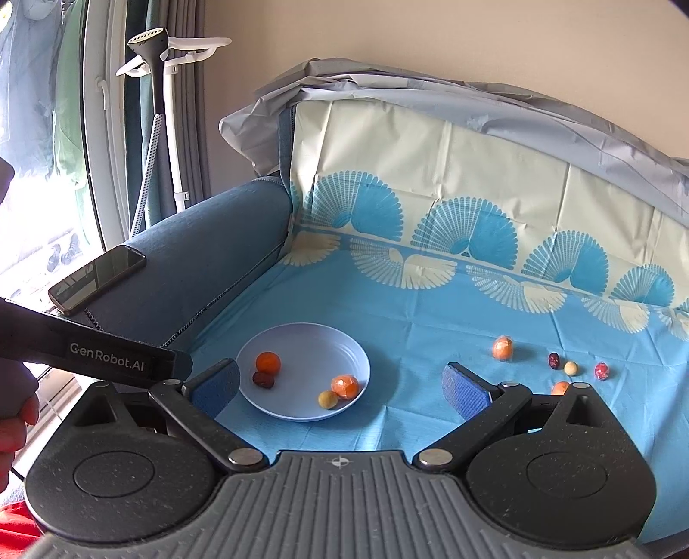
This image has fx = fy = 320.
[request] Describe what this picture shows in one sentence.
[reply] A black gripper faces a sofa covered with a blue and cream sheet, where a pale blue plate holds a few small fruits and more lie to the right.
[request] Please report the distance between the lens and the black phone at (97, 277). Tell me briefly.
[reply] 36.1 centimetres from the camera.
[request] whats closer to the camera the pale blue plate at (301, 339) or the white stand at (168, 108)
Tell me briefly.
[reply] the pale blue plate
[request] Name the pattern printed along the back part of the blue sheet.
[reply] Fan or shell shapes
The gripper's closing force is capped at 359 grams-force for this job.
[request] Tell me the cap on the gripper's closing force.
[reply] 359 grams-force
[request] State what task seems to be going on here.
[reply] Moving small fruits onto a plate
